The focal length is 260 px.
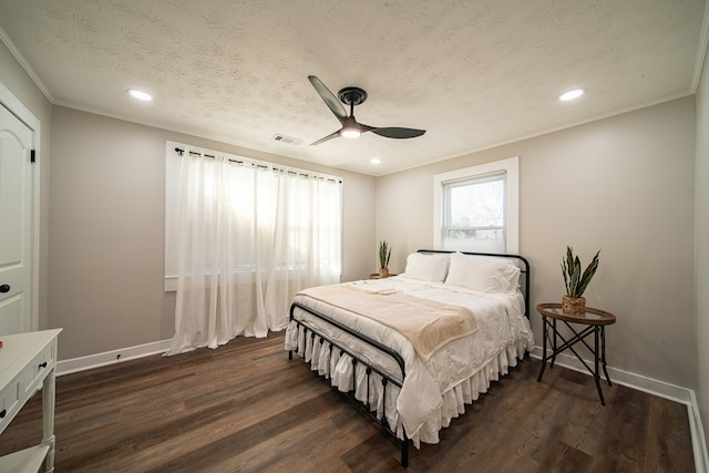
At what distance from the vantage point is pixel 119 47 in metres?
1.75

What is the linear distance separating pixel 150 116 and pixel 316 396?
3.31 m

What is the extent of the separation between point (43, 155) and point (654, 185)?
5.55m

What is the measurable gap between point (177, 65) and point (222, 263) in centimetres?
219

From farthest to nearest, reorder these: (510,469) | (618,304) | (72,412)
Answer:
(618,304) → (72,412) → (510,469)

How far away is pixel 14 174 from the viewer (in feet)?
6.18

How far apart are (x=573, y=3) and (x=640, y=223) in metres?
2.13

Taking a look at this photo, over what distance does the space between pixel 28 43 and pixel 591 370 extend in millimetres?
5075

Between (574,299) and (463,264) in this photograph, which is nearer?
(574,299)

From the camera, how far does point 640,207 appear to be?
2.40 meters

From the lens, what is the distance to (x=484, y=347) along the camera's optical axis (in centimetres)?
217

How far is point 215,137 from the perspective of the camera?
131 inches

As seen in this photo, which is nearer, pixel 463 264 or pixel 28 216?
pixel 28 216

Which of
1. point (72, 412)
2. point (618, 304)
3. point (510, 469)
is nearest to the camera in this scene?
point (510, 469)

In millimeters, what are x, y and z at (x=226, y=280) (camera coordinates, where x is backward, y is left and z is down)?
(-3350, 1667, 577)

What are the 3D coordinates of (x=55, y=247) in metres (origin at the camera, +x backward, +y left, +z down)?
(-2.47, 2.87, 0.11)

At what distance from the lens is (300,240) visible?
410cm

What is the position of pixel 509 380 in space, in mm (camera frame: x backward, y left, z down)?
(-2498, -1501, 1399)

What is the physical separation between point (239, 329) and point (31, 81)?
10.1 feet

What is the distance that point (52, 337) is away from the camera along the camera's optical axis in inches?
54.5

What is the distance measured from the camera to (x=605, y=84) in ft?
6.89

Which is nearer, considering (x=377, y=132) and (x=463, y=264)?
(x=377, y=132)

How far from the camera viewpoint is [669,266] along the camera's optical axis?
2.27 m
